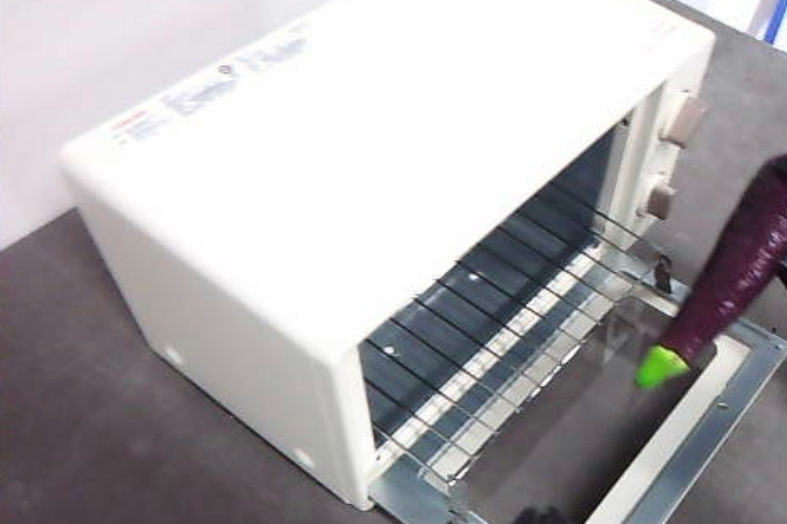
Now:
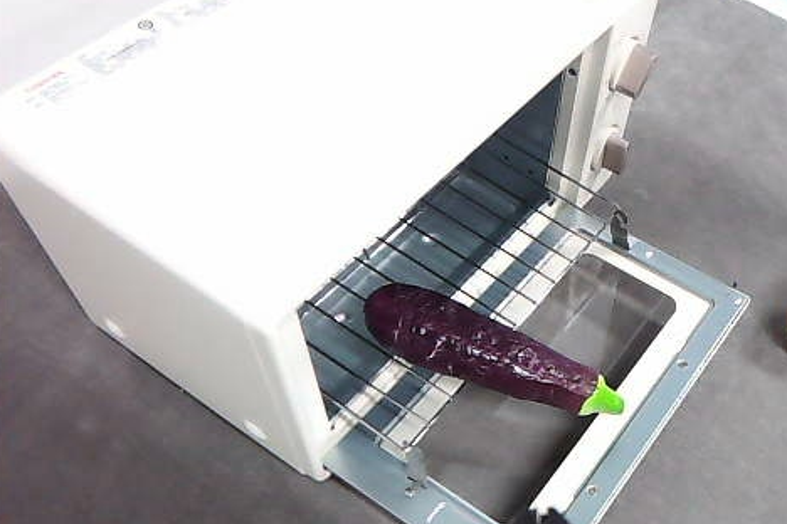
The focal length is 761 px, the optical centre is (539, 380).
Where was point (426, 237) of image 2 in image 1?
[474, 275]
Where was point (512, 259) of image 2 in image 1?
[556, 298]
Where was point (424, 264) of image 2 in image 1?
[471, 301]
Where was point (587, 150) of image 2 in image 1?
[634, 196]
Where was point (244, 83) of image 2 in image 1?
[314, 126]
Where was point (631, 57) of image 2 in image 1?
[682, 110]
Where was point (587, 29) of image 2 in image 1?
[641, 82]
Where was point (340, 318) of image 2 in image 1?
[389, 351]
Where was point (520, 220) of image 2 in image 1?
[565, 261]
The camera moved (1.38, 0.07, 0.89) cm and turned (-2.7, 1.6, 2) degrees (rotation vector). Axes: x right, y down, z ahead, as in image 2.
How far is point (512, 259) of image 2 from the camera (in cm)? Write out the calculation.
In image 1: (556, 298)
Lens distortion: small
With the camera's turn undone = (556, 298) rotated by (2.7, -1.6, -2) degrees = (531, 261)
Shift in x = 531 - 512 = 19 px
Pixels from centre = 531 - 539 = -8 px
Depth = (focal length * move right - pixels from centre * move ahead) / shift = (761 * 1.38 - (-8) * 0.89) / 19 = (1050.18 - (-7.12)) / 19 = 1057.3 / 19 = 55.6 cm
